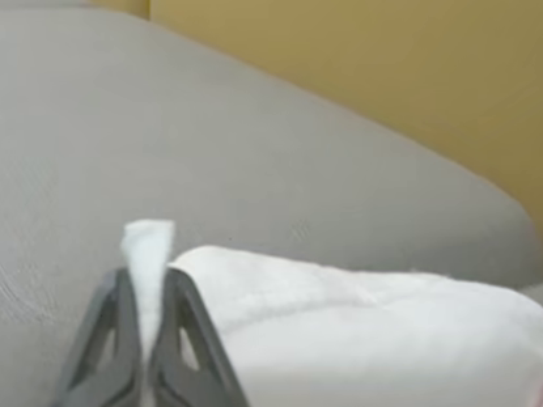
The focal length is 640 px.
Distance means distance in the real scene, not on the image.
distance from pixel [77, 100] to pixel [399, 9] is roughly 43.0 centimeters
The straight-line distance between pixel [420, 336] and pixel [194, 132] is 55.8 centimeters.
Comparing how far pixel [399, 9] and pixel [195, 202] are from the camera, the farther is pixel [399, 9].
Of pixel [168, 4] and pixel [420, 336], the more remote from the camera is pixel [168, 4].
Along the camera's viewing axis, pixel [194, 132] is 68.9 centimeters out.
